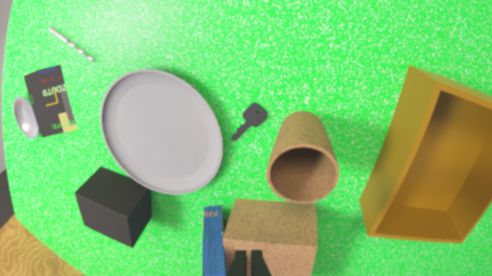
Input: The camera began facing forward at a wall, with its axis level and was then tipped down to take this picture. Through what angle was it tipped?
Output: 60°
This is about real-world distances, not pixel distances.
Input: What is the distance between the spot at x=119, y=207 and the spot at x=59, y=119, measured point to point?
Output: 13 cm
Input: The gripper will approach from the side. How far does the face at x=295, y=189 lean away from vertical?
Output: 3°
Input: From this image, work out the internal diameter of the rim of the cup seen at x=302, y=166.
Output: 4 cm
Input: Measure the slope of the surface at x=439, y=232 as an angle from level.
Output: 90°
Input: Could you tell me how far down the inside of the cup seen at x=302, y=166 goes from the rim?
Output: 6 cm
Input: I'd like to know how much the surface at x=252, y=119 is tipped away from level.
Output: 1°
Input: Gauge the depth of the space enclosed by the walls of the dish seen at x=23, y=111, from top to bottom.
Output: 1 cm
